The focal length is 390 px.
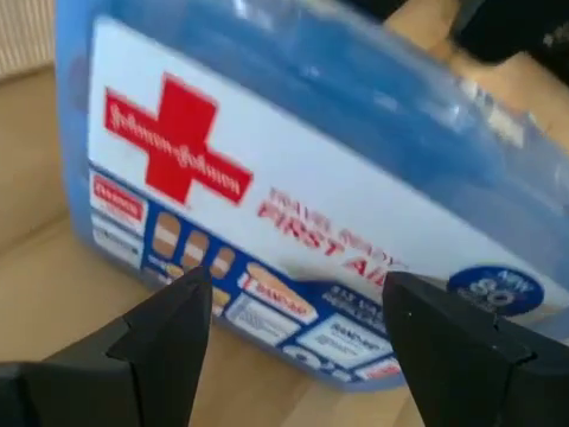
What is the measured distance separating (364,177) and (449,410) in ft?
0.180

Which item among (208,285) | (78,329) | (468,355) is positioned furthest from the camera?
(78,329)

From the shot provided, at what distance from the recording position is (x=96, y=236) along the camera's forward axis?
16.6cm

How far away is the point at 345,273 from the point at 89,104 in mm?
95

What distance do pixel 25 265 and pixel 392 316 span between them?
0.169 metres

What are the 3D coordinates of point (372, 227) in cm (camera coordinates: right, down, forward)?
(2.4, 0.4, 10.9)

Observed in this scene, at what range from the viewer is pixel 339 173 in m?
0.102

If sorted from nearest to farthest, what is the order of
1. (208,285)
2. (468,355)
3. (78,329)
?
(468,355) < (208,285) < (78,329)

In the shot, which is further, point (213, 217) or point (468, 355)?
point (213, 217)

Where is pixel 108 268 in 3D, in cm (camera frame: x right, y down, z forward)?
(-9.0, 2.8, 18.9)

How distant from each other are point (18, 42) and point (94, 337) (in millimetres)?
212

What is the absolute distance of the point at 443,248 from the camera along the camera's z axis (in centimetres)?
10.6

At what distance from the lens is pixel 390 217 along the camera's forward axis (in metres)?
0.104

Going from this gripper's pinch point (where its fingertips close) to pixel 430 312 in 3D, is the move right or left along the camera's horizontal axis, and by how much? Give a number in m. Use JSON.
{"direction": "right", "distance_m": 0.027}

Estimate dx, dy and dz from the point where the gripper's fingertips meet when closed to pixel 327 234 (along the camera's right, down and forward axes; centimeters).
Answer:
(0.9, -1.4, 0.6)

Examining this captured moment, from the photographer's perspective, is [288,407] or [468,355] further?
[288,407]

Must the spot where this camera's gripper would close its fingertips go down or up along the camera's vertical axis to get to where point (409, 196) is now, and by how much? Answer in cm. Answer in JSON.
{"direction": "up", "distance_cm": 2.5}

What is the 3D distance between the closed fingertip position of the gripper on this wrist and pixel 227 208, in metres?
0.035

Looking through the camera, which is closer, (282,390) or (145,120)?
(145,120)

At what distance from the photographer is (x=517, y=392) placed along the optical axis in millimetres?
59

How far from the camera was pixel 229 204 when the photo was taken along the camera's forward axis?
4.85 inches

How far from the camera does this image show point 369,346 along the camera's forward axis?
0.148 m

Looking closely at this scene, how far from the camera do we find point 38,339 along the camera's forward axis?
0.160 metres

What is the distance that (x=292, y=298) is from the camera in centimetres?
14.6

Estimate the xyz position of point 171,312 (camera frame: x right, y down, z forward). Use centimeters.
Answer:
(-2.2, 2.0, 7.4)

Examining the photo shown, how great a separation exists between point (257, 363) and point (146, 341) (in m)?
0.142
